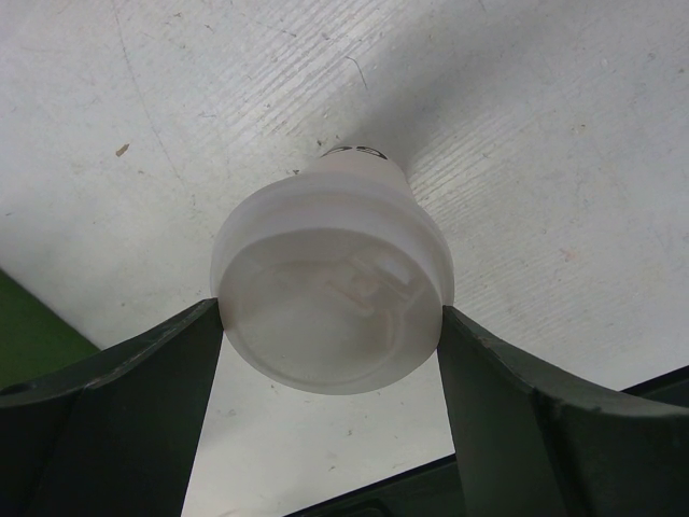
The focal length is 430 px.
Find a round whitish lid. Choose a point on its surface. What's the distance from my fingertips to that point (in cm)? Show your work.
Where the fingertips would meet: at (328, 312), depth ≈ 14.9 cm
Round whitish lid: at (334, 282), depth ≈ 13.2 cm
Forward = object depth - fingertip depth = 13.2 - 14.9 = -1.7 cm
Right of the fingertips ≈ 0.2 cm
Down from the fingertips ≈ -1.1 cm
Straight-line distance = √(forward² + right² + down²) = √((-1.7)² + 0.2² + (-1.1)²) = 2.0 cm
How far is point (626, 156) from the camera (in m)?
0.234
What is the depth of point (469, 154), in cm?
24.4
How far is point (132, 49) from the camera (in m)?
0.239
